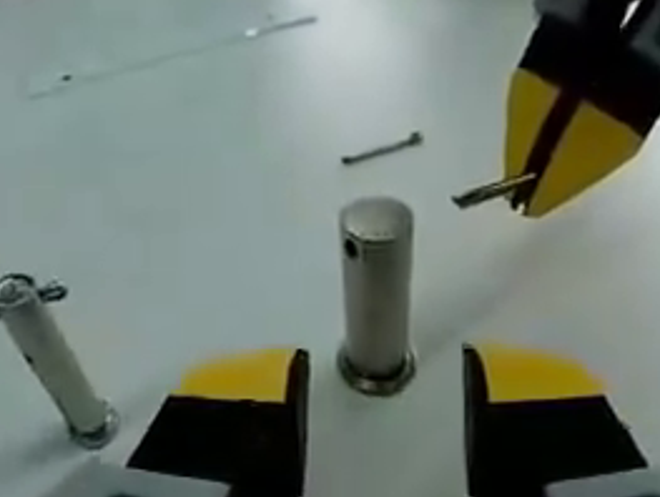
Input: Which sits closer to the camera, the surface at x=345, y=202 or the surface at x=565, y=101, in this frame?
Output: The surface at x=565, y=101, I think.
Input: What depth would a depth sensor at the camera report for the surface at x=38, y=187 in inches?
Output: It's roughly 10 inches from the lens.
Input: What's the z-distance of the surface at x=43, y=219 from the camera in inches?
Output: The depth is 10 inches.
